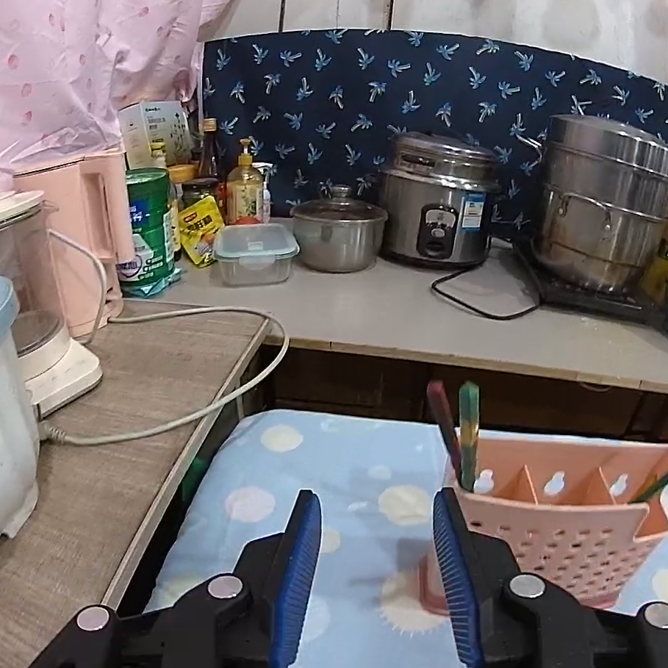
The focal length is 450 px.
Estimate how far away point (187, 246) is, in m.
0.844
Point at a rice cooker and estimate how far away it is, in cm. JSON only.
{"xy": [441, 186], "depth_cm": 78.7}
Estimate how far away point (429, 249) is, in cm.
85.2
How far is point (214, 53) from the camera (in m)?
0.878
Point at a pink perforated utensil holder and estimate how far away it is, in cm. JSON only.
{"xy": [535, 514], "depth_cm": 25.9}
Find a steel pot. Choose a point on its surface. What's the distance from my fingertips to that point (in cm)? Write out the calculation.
Where the fingertips would meet: at (374, 500), depth ~ 13.1 cm
Steel pot: at (339, 229), depth ~ 79.0 cm
Forward = object depth - fingertip depth = 79.0 - 13.1 = 65.9 cm
Right of the fingertips ~ -6.6 cm
Down from the fingertips ~ -31.3 cm
Total distance = sqrt(forward**2 + right**2 + down**2) = sqrt(65.9**2 + (-6.6)**2 + (-31.3)**2) = 73.3 cm
